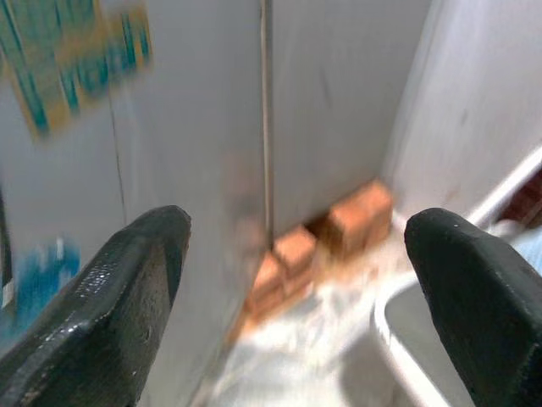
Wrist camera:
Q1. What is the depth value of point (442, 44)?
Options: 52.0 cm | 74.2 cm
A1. 74.2 cm

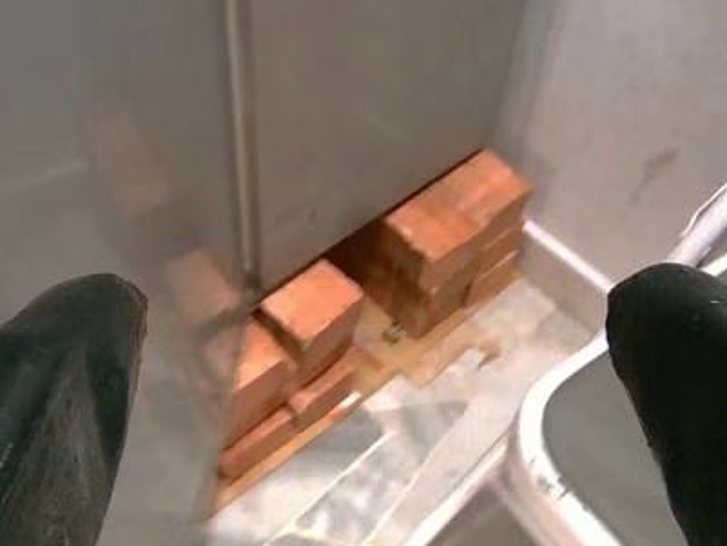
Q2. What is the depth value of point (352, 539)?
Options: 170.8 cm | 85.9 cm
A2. 85.9 cm

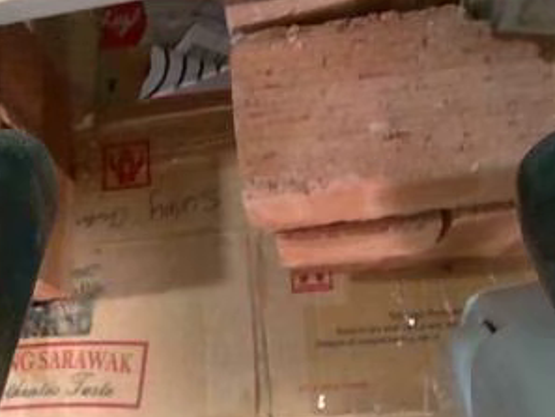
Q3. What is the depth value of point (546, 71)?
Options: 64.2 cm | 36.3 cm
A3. 36.3 cm

